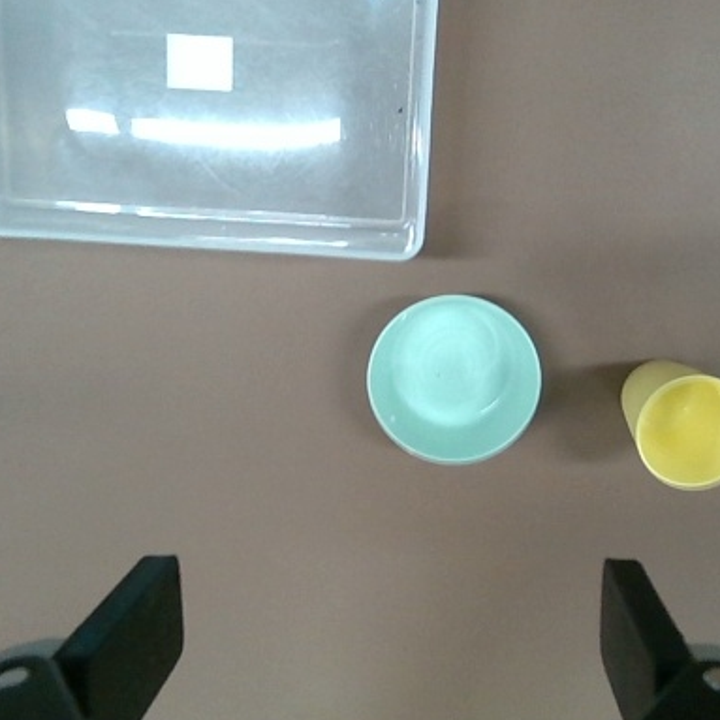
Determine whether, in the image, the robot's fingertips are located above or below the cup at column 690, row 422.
Below.
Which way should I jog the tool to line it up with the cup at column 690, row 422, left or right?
Right.
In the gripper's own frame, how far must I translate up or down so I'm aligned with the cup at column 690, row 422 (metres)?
0.034 meters down.
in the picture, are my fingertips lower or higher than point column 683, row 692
Higher.
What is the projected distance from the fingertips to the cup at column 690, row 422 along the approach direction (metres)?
0.344 meters.
